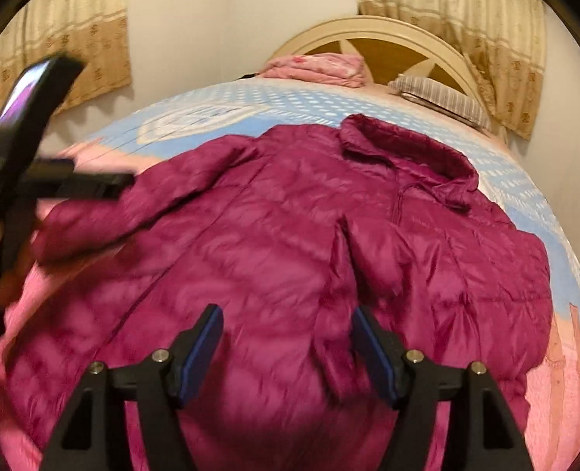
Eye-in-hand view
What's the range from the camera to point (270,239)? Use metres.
0.183
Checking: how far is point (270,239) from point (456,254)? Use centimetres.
17.8
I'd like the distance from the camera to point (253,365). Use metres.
0.111
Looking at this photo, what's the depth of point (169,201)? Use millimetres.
211
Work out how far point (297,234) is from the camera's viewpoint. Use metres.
0.191
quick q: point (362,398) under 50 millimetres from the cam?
no
